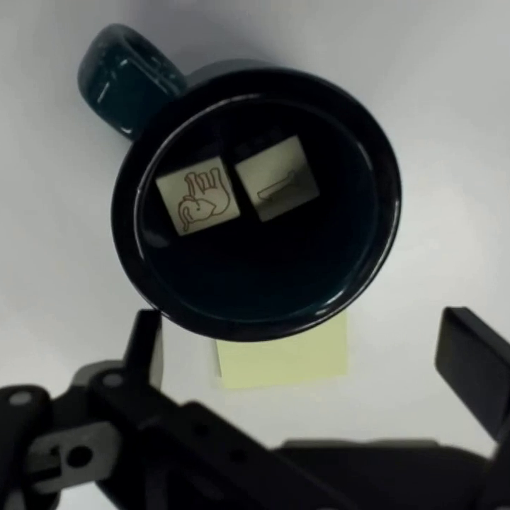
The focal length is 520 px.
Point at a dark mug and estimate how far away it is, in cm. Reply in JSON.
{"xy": [257, 199], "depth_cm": 23.8}
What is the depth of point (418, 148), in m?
0.273
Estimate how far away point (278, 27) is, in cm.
24.4
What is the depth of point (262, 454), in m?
0.085
